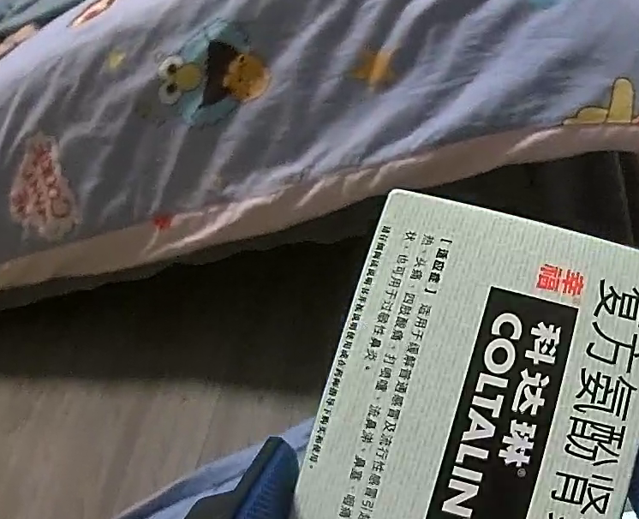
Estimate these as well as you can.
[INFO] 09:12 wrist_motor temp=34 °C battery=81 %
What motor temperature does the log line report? 34 °C
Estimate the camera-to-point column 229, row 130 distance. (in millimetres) 583mm
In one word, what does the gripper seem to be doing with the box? Holding
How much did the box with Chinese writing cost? Can't tell from the photo
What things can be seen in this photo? A printed box, cartoon-patterned bedding, wooden-look floor, blue fabric, dark gripper tip
